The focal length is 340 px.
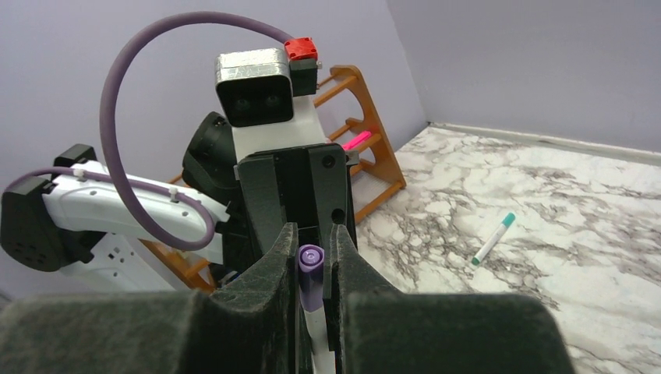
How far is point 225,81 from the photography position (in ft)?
0.592

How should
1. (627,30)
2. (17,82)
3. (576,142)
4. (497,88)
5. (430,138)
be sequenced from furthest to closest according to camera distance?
(430,138)
(497,88)
(576,142)
(17,82)
(627,30)

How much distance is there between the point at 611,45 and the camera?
53.7cm

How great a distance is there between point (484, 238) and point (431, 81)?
498 mm

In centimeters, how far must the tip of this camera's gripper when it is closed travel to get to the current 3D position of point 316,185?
5.1

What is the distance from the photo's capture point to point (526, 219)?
1.901ft

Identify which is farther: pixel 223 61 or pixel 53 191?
pixel 53 191

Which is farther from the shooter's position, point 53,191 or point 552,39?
point 552,39

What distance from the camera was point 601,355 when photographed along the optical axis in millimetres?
387

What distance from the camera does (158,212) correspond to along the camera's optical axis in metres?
0.323

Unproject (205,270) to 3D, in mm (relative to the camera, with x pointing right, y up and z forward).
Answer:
(-281, -179, 742)

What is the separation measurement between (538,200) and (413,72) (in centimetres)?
51.2

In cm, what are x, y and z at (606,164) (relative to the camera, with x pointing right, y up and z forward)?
(49.2, 4.6, 60.0)

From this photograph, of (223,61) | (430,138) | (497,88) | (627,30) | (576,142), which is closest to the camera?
(223,61)

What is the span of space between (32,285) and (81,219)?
0.466 meters

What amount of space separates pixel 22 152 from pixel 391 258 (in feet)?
2.264

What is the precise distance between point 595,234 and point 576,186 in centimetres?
11.7

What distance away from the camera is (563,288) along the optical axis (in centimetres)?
46.4

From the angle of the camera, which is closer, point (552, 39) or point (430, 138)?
point (552, 39)

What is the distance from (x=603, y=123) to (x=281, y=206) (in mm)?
700

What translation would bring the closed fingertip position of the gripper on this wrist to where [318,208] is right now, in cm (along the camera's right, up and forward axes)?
(-0.1, 0.7, 4.4)

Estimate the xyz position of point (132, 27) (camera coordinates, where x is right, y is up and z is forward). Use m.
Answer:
(-0.372, 0.301, 0.621)

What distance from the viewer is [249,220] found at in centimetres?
19.3

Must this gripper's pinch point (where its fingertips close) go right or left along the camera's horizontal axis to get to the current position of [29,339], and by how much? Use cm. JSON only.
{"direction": "left", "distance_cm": 2.2}

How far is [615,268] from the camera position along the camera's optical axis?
45.6cm

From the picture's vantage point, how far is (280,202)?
0.632 ft

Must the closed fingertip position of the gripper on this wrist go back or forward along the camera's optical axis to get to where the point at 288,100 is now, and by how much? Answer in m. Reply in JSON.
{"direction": "forward", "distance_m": 0.052}
